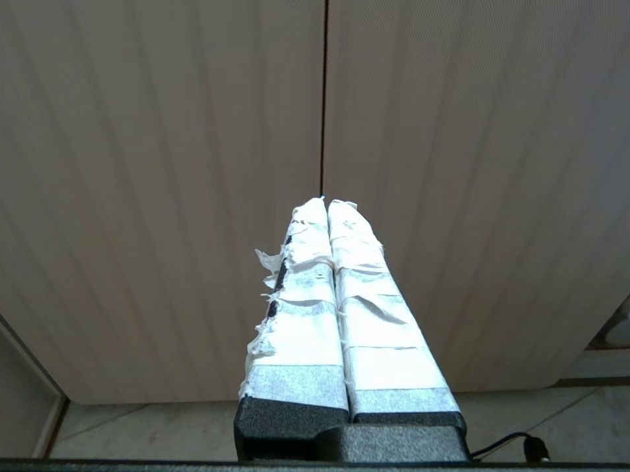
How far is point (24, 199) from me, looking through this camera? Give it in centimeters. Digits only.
39.1

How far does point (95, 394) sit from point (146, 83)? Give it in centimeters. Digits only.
55.0

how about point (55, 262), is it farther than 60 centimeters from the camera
no

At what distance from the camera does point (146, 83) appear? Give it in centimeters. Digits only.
32.7

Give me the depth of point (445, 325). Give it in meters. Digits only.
0.595

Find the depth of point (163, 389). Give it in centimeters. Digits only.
66.3

